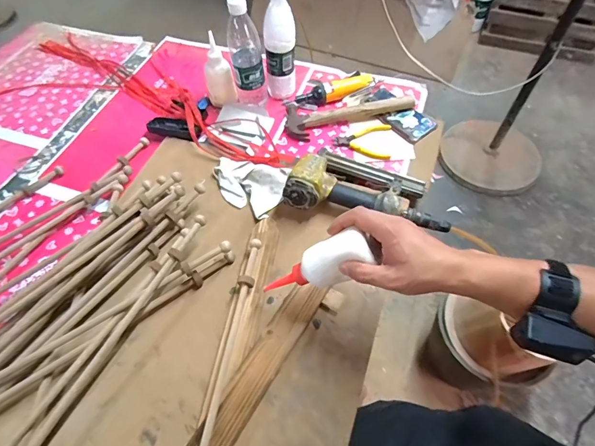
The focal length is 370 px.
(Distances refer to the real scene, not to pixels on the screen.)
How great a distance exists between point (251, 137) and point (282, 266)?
0.955 ft

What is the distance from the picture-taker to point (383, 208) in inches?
23.80

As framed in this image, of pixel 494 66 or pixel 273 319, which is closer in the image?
pixel 273 319

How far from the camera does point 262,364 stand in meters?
0.496

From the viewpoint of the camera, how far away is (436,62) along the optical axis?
167.4 centimetres

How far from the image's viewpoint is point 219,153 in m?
0.727

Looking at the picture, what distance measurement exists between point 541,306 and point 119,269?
0.564 m

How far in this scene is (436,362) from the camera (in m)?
1.068

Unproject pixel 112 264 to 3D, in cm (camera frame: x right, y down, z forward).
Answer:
(-29.0, 6.5, 57.6)

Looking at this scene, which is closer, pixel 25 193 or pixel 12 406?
pixel 12 406

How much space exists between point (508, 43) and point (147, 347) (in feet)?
6.131

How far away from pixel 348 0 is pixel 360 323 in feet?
5.224

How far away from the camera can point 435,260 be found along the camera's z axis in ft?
1.334

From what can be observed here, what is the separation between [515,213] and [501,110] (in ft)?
1.524

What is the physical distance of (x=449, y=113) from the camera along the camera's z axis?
1631 millimetres

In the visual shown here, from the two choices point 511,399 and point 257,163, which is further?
point 511,399

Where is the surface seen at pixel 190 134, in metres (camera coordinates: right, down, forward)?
(-0.211, -0.174, 0.731)

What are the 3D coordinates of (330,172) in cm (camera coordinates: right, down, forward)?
(6.0, -9.3, 67.9)

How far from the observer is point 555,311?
0.374 metres

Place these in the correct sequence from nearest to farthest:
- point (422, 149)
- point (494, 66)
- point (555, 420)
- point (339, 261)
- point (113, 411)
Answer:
point (339, 261) → point (113, 411) → point (555, 420) → point (422, 149) → point (494, 66)

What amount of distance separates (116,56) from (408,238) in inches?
34.29

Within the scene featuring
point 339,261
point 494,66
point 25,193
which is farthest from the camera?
point 494,66

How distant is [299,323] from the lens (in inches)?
20.86
